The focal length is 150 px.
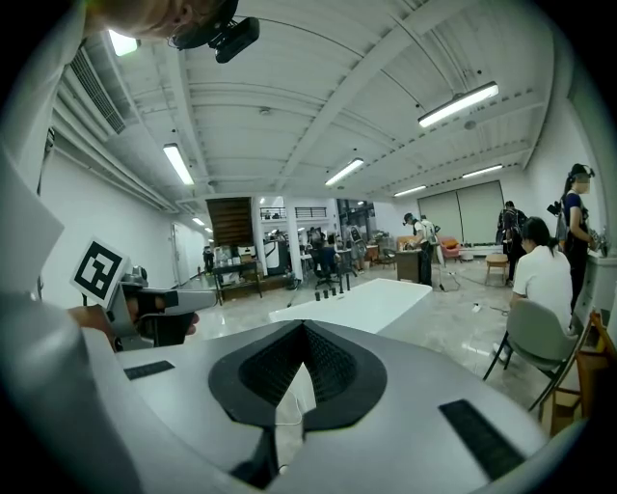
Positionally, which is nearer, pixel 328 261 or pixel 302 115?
pixel 302 115

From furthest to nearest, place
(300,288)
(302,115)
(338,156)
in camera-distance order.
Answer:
(300,288) → (338,156) → (302,115)

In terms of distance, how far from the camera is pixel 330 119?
59.24 inches

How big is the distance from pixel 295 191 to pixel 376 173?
2368 mm

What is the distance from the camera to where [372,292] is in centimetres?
139.4

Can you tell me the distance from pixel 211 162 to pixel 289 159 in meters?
1.513

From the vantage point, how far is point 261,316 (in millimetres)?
2270

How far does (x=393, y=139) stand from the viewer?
2.106 meters

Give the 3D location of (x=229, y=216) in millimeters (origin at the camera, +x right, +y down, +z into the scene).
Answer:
(-2455, -971, 4271)

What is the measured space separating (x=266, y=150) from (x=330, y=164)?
58.08 inches

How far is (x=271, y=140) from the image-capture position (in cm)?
204.4

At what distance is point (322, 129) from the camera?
169.6 cm

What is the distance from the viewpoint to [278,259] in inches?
167.63

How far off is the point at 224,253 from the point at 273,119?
3.835 meters

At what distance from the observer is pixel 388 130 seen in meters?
1.884

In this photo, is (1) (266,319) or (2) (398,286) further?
(1) (266,319)

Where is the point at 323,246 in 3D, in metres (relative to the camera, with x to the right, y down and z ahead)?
(0.374, -0.015, 3.372)
